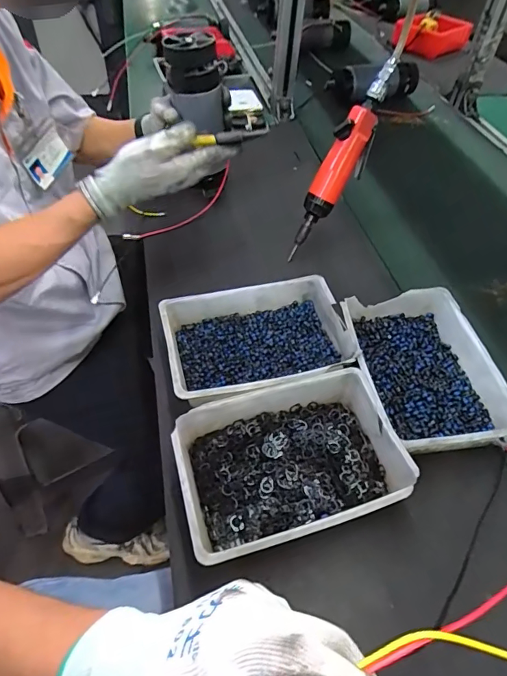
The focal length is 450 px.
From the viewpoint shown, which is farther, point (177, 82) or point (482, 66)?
point (482, 66)

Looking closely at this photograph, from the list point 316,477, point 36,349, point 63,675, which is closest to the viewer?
point 63,675

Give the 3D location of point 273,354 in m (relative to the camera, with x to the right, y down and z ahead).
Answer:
(0.023, 0.020, 0.534)

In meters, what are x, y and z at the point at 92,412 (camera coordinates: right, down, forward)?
(-0.265, 0.122, 0.731)

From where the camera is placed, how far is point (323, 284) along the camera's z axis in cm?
56.9

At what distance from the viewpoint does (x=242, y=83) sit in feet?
3.402

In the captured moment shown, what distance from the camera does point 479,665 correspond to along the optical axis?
32.2 centimetres

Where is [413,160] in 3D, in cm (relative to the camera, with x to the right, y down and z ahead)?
(29.5, -32.8, 82.3)

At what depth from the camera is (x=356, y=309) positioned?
0.559 meters

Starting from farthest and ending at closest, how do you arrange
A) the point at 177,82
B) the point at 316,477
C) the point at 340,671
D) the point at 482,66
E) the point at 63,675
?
the point at 482,66, the point at 177,82, the point at 316,477, the point at 63,675, the point at 340,671

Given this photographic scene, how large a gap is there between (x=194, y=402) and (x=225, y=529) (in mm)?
121

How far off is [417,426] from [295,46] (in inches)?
31.08

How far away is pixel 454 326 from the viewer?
0.553m

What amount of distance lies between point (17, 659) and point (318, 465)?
0.274 metres

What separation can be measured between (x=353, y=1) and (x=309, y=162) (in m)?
1.240

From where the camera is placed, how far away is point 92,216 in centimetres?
51.2

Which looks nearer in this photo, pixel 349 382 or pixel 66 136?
pixel 349 382

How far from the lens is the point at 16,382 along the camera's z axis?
706mm

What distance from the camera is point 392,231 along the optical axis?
79.6 cm

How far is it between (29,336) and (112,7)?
2.320 m

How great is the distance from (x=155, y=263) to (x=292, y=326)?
23.6cm

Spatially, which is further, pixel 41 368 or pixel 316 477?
pixel 41 368

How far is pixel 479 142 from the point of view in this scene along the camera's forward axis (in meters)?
1.002
